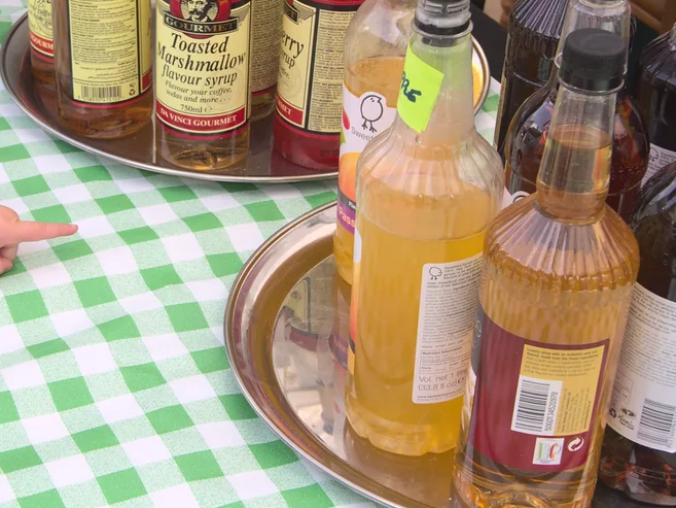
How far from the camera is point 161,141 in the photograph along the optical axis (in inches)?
43.1

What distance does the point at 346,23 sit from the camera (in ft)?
3.21

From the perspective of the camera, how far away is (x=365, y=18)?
907mm

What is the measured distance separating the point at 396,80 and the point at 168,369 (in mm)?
257

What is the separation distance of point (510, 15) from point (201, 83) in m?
0.24

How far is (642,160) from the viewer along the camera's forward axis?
0.81 m

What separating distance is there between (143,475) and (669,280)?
0.34 m

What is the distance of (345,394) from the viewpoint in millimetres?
884

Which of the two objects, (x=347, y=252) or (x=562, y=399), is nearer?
(x=562, y=399)

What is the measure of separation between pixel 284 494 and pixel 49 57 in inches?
21.7

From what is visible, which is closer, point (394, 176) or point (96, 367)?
point (394, 176)

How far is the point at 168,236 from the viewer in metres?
1.05

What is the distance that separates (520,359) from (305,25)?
1.23 feet

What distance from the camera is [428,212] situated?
76 cm

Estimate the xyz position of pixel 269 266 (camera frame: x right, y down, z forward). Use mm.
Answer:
(-54, 10, 1001)

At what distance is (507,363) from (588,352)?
1.7 inches

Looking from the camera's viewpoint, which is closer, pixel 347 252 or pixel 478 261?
pixel 478 261

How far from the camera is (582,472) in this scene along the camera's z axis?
778 millimetres

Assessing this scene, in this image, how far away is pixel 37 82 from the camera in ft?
4.00

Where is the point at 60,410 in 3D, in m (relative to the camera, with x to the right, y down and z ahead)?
(-0.19, 0.11, 0.87)

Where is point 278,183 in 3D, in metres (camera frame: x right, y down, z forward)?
(-0.05, -0.06, 1.10)
